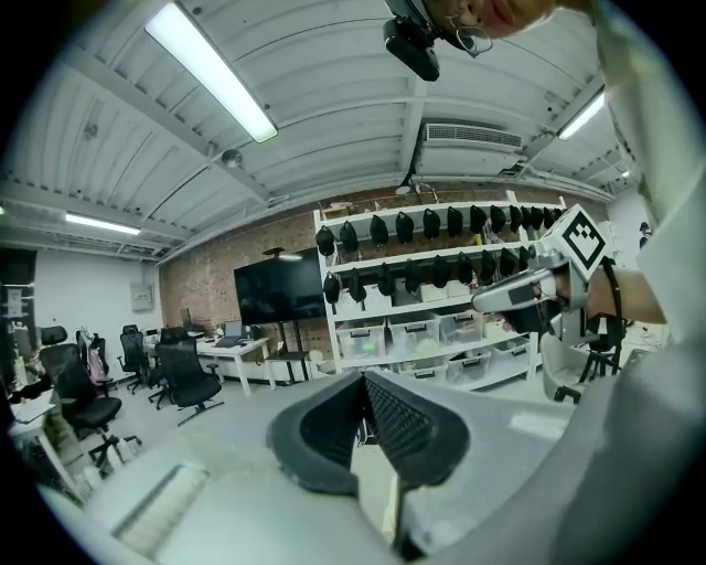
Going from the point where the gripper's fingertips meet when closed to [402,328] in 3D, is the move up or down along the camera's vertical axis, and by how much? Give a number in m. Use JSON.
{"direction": "down", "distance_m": 0.289}

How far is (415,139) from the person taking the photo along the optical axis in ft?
4.379

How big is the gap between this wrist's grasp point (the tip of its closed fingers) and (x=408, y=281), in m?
1.260

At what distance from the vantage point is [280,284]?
168.4 centimetres

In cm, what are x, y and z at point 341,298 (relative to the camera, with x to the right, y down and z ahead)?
(-12.8, 11.6, 142.4)

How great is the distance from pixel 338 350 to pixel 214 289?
249.2cm

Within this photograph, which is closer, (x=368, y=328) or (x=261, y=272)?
(x=368, y=328)

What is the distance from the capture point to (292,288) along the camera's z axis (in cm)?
166.3

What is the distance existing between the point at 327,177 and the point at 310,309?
1.827 m

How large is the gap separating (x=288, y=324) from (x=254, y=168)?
207.5 centimetres

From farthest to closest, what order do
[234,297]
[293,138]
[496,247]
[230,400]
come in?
[234,297]
[230,400]
[293,138]
[496,247]

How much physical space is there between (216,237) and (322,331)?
8.118ft

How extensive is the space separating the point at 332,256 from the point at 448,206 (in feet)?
4.161

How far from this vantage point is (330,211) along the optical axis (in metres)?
1.421

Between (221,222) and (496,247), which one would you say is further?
(221,222)

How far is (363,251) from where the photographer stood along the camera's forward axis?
194.5 centimetres

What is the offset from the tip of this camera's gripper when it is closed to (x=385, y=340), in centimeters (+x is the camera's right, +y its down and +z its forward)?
(25.1, 43.8, 131.1)

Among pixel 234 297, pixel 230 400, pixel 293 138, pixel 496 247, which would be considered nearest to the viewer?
pixel 496 247

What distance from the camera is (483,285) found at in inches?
53.72

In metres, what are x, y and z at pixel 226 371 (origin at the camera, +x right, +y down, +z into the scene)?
(-2.221, 1.482, 2.240)

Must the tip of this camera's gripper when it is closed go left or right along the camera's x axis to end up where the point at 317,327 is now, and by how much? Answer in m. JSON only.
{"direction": "left", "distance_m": 0.512}

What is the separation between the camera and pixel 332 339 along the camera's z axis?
4.586 feet

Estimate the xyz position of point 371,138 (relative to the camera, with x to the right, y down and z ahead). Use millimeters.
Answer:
(166, -1641, 1502)

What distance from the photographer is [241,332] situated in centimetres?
186.2

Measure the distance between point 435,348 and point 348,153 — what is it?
2.294 meters

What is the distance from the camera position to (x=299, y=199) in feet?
6.499

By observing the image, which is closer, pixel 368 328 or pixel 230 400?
pixel 368 328
